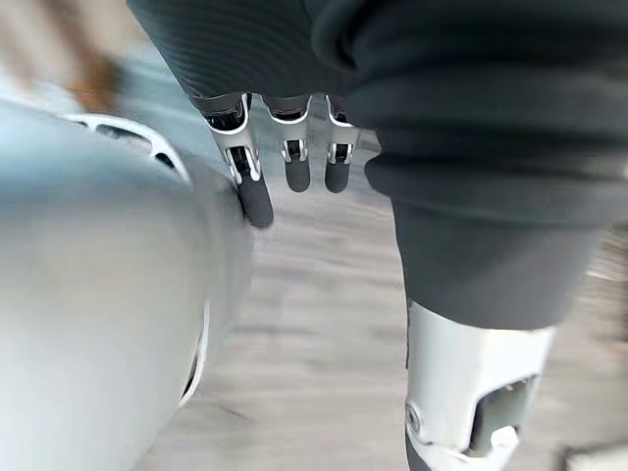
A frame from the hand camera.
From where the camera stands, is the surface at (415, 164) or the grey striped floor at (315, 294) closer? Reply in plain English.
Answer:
Looks like the surface at (415, 164).
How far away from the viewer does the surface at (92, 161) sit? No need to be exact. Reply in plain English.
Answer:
Depth: 4 in.
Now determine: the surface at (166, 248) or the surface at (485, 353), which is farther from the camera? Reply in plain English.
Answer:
The more distant is the surface at (166, 248).
